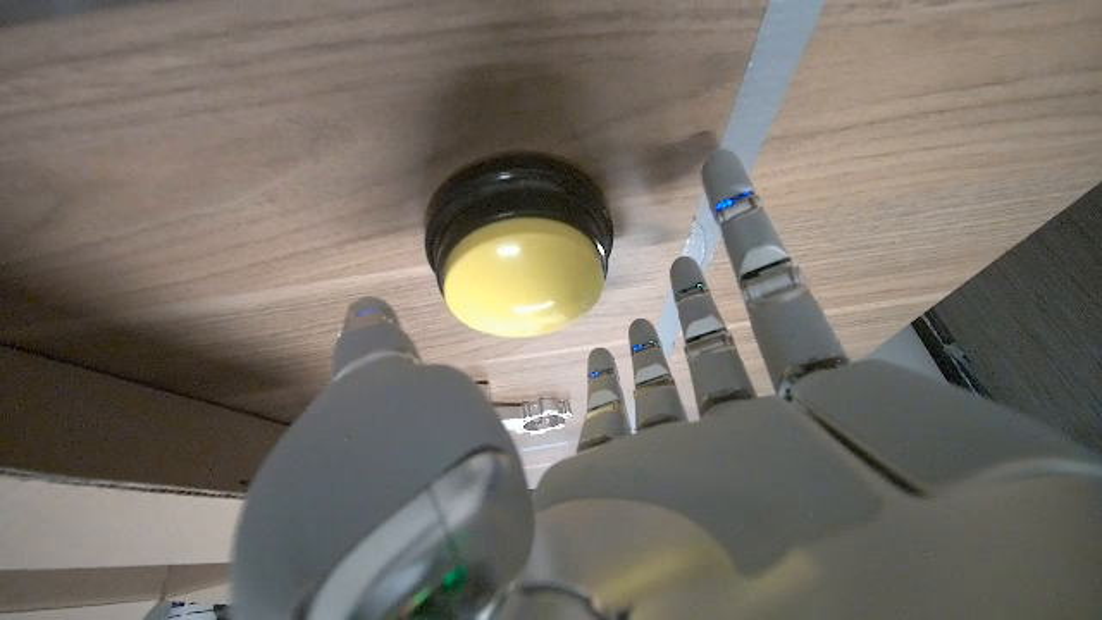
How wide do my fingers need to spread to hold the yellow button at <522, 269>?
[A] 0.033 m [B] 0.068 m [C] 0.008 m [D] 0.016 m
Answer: B
